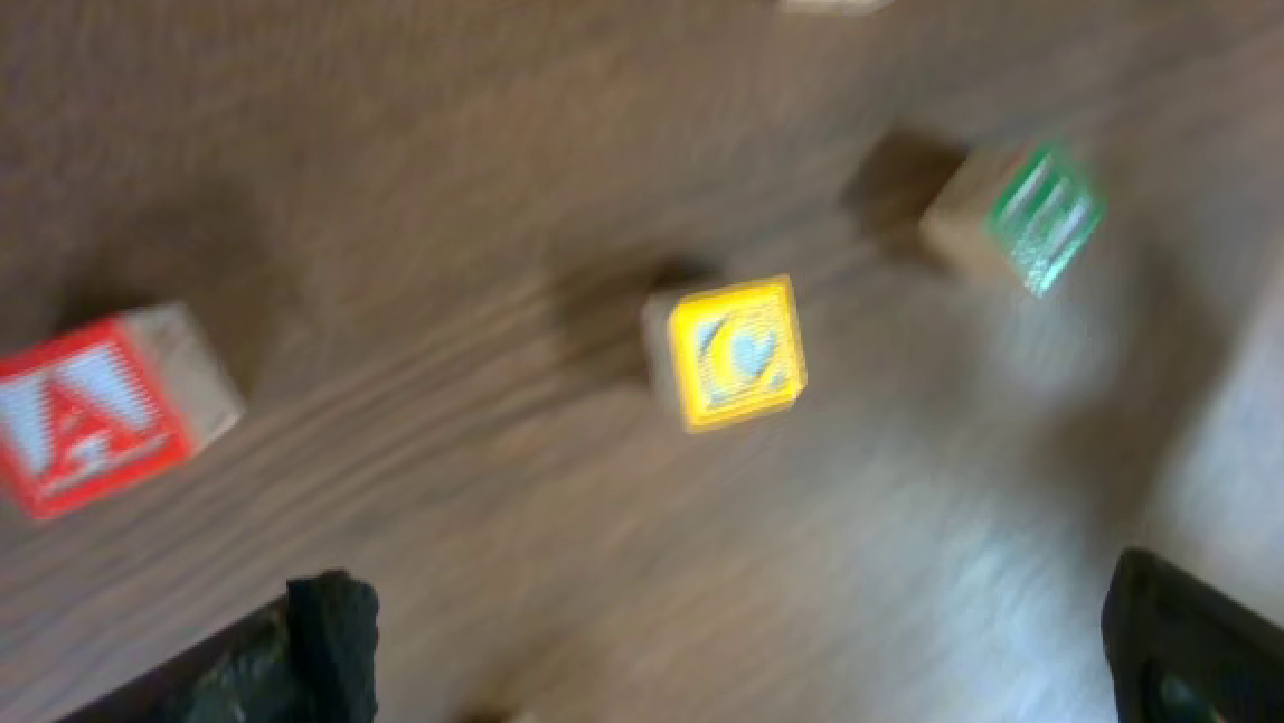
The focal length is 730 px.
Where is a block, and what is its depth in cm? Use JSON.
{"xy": [117, 395], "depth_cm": 13.9}
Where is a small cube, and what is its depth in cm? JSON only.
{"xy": [1016, 213], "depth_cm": 19.5}
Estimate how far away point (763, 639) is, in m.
0.226
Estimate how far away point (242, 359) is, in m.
0.171
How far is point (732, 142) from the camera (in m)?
0.200
